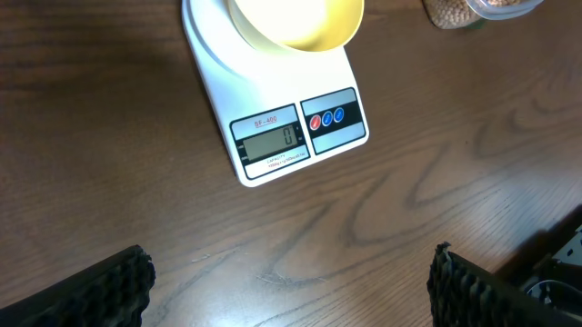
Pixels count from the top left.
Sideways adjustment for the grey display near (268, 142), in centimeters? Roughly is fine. Probably 2 cm to the left.
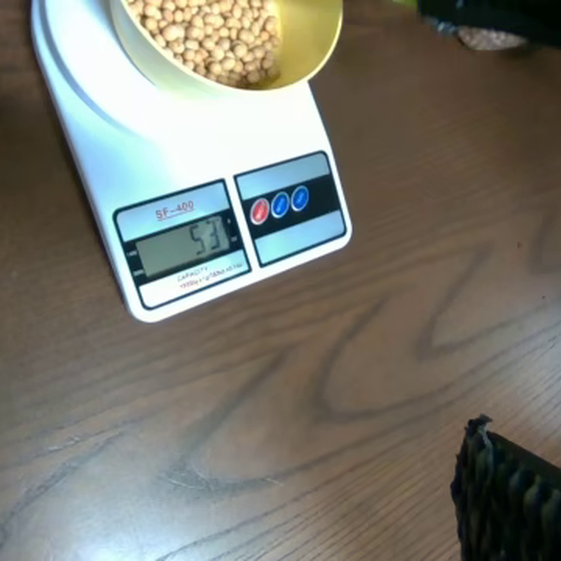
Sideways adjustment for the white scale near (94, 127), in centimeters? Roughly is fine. Probably 7 cm to the left.
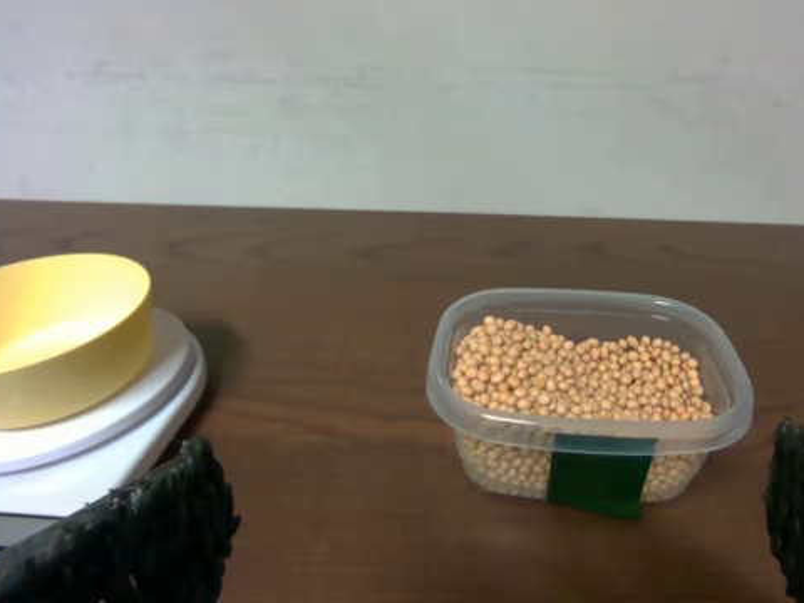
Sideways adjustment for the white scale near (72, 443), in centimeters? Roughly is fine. Probably 21 cm to the left.
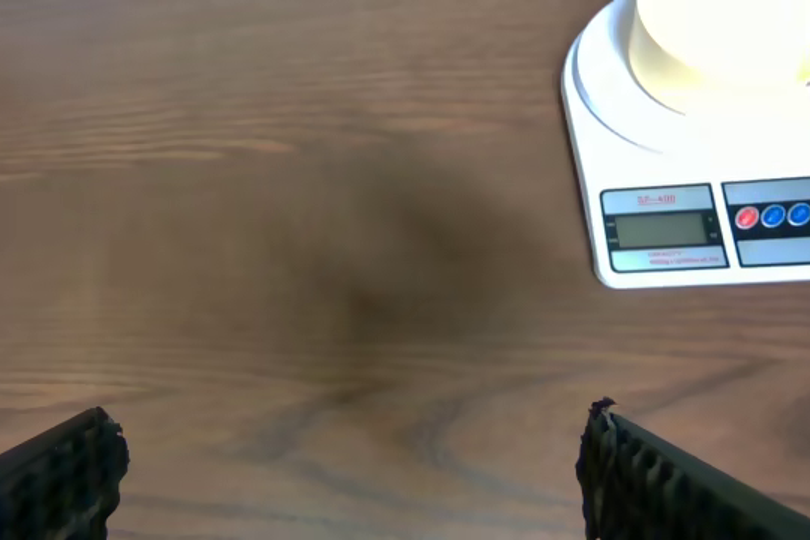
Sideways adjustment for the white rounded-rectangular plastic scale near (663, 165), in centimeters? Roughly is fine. Probably 20 cm to the right.
